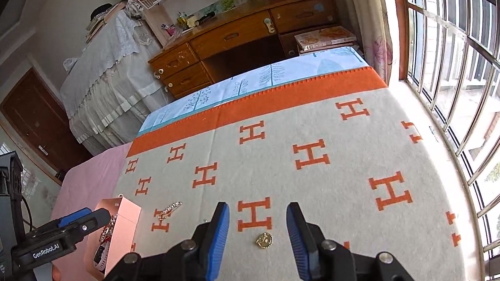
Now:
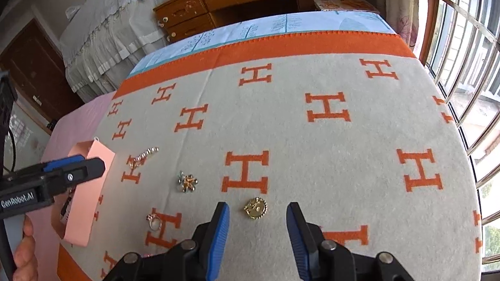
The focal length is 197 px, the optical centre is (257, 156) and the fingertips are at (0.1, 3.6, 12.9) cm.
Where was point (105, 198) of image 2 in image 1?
[138, 246]
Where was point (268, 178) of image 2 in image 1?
[271, 217]
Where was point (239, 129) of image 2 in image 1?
[245, 182]
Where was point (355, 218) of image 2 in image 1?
[338, 238]
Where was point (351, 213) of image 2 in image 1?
[335, 235]
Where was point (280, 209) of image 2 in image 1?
[282, 239]
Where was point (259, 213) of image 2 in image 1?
[267, 243]
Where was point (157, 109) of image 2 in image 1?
[173, 168]
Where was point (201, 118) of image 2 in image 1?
[213, 175]
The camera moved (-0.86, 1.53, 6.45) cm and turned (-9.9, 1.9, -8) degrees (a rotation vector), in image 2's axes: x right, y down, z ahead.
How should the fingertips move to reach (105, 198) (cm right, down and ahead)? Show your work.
Same point in image 1: (138, 246)
Lens distortion: too large to triangulate
Depth ~ 23.3 cm
Right of the camera ~ -23.6 cm
Down from the camera ~ 6.6 cm
From the fingertips = (right, down, depth) - fingertips = (-23.6, 6.6, 23.3) - (0.1, 3.6, 12.9) = (-23.7, 3.0, 10.4) cm
Would the fingertips close on that exact spot? no
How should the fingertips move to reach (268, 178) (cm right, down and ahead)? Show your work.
Same point in image 1: (271, 217)
Lens distortion: small
Without the rotation = (271, 217) rotated by (9.9, -1.9, 8) degrees = (258, 182)
Disparity in x = 258 - 268 = -10 px
Pixels from centre = 258 - 257 = 1 px
Depth = (focal length * move right - pixels from centre * move ahead) / disparity = (197 * (-0.86) - 1 * 6.45) / (-10) = (-169.42 - 6.45) / (-10) = -175.87 / (-10) = 17.6 cm
Right of the camera = (x - centre x) * depth / focal length = (268 - 257) * 17.6 / 197 = 1.0 cm
Down from the camera = (y - centre y) * depth / focal length = (178 - 156) * 17.6 / 197 = 2.0 cm
From the fingertips = (right, down, depth) - fingertips = (1.0, 2.0, 17.6) - (0.1, 3.6, 12.9) = (0.9, -1.6, 4.7) cm
Would the fingertips close on that exact spot? no
